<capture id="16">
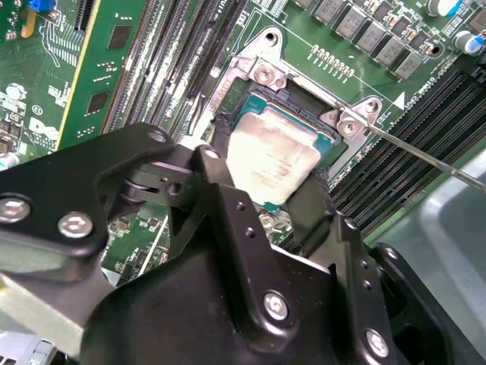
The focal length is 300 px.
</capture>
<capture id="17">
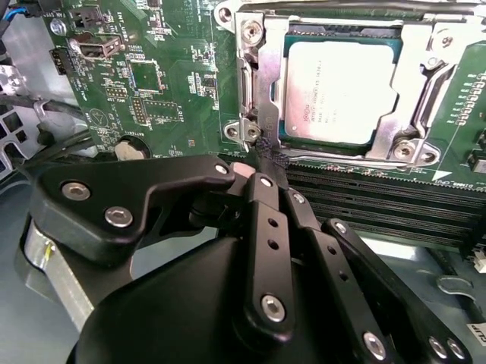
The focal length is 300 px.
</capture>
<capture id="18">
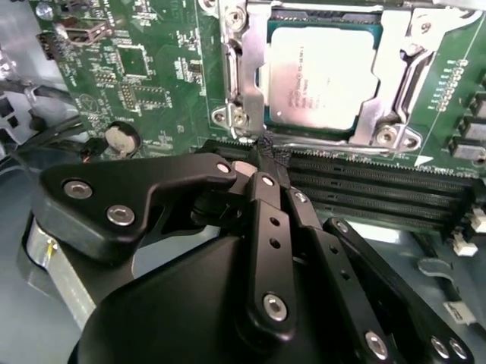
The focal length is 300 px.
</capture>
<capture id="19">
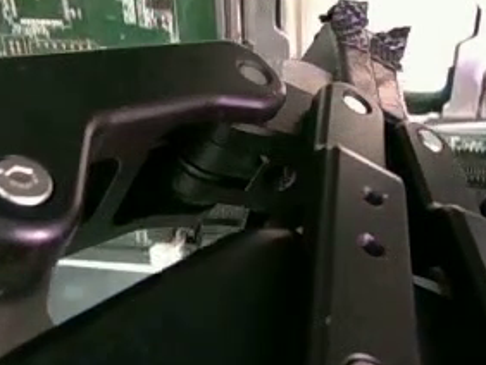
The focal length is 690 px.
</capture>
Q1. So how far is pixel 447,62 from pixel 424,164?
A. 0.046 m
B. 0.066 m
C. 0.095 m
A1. B

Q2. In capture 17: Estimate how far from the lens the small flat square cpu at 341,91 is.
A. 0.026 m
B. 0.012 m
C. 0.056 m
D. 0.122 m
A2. D

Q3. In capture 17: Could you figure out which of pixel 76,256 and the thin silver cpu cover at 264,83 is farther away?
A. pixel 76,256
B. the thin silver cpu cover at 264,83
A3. B

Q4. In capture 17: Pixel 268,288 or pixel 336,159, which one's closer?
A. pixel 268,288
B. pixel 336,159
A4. A

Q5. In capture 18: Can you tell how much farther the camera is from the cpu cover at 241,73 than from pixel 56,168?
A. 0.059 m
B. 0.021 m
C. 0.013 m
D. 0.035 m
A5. A

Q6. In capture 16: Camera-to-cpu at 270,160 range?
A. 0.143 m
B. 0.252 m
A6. A

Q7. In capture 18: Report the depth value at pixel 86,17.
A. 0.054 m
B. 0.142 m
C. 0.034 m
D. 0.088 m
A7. B

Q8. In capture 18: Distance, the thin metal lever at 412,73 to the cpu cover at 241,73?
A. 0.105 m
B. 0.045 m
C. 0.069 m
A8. C

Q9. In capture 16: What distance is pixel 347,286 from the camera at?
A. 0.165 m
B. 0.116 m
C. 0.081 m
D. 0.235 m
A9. C

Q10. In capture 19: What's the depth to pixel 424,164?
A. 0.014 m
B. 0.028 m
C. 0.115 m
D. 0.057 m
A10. C

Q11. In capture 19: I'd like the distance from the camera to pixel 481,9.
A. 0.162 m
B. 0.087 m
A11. A

